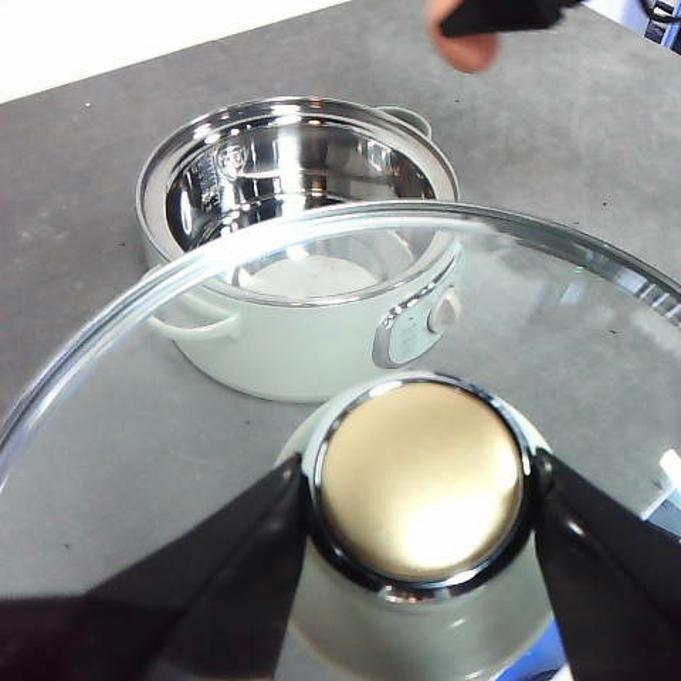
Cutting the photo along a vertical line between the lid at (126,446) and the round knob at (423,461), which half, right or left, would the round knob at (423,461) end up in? right
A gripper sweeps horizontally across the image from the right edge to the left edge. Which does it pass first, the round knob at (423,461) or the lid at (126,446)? the round knob
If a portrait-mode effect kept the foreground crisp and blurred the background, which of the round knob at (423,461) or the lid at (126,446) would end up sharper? the round knob
